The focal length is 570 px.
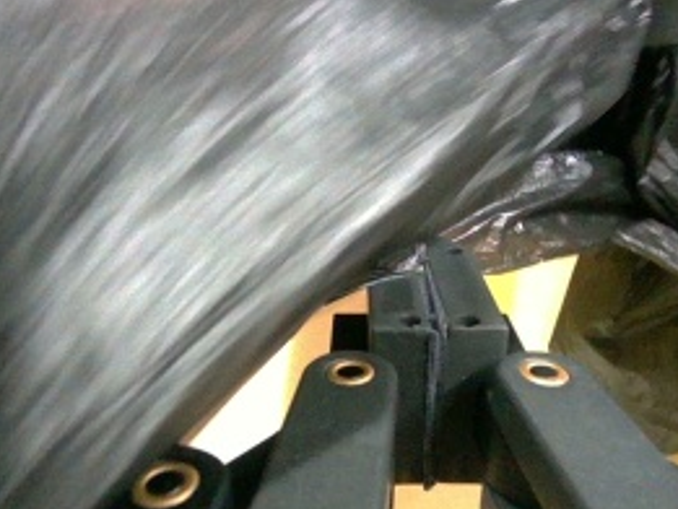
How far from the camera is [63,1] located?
0.067 metres

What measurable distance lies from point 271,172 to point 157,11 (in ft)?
0.079

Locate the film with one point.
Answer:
(133, 214)

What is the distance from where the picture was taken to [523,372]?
70 mm

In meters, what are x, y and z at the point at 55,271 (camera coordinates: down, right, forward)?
(0.002, -0.030, 0.061)

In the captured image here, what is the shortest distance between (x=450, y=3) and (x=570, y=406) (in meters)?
0.061

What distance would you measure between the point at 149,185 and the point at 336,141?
2.4 cm

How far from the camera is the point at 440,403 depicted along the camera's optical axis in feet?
0.259

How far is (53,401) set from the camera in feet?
0.188

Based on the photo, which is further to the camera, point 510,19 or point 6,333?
point 510,19

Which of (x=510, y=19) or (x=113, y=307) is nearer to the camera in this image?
(x=113, y=307)

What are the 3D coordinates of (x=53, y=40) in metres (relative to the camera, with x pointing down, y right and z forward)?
(-0.024, -0.032, 0.065)

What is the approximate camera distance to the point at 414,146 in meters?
0.078

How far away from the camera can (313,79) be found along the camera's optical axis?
7.4 centimetres

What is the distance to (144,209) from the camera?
0.208ft

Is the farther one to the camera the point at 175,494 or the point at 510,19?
the point at 510,19

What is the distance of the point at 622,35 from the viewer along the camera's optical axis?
0.389ft
